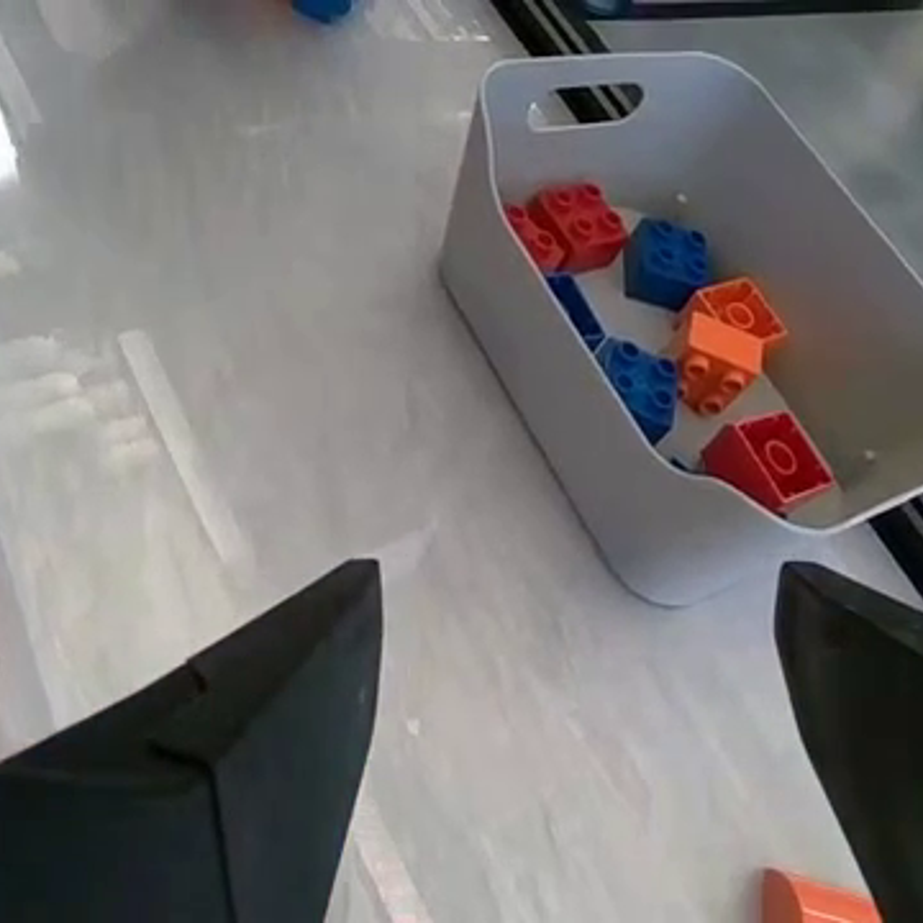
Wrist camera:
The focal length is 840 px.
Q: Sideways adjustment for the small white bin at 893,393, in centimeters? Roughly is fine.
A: right: 14 centimeters
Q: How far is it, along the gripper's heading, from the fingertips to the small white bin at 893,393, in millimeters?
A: around 220 millimeters
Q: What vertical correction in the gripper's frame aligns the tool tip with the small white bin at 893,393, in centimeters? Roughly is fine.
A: down: 3 centimeters
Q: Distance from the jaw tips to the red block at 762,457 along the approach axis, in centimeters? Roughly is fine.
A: around 17 centimeters
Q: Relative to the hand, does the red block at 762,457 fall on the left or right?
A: right
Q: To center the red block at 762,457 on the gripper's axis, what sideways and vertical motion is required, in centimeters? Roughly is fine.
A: right: 8 centimeters / down: 4 centimeters
